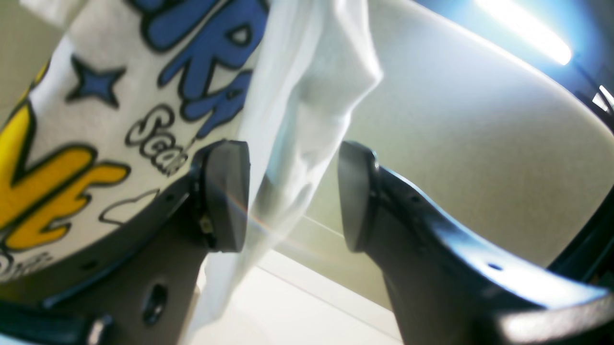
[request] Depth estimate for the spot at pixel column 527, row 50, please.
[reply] It's 0.587 metres away.
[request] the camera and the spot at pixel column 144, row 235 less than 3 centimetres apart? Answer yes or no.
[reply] No.
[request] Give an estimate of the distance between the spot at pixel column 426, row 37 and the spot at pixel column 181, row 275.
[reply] 0.411 metres
